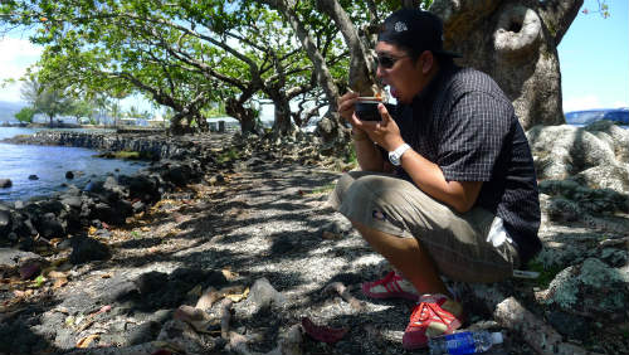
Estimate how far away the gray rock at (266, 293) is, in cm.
292.8
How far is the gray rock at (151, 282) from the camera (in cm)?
322.1
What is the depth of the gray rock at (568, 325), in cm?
211.7
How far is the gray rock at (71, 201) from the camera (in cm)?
608.6
